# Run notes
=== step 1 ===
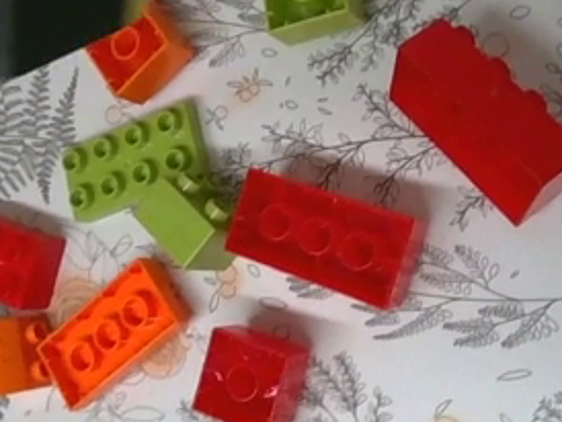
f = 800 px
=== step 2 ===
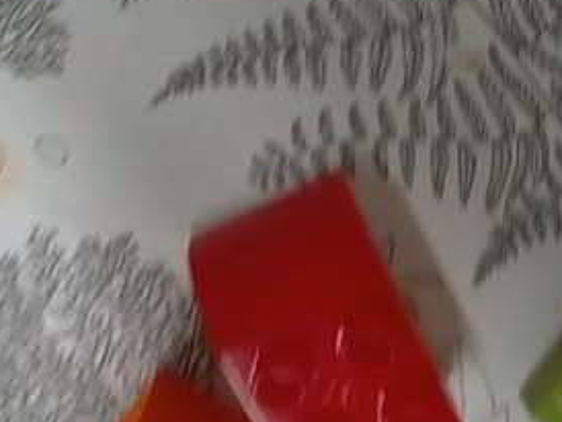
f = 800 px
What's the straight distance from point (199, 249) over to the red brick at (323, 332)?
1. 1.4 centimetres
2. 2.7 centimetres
2
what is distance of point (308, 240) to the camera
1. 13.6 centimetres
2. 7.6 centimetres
1
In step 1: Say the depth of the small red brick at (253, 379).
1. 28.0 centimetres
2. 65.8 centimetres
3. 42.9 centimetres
1
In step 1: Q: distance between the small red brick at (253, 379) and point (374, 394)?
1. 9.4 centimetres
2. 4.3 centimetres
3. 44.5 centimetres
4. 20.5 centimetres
2
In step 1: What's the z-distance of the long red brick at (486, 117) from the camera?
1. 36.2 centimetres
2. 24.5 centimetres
2
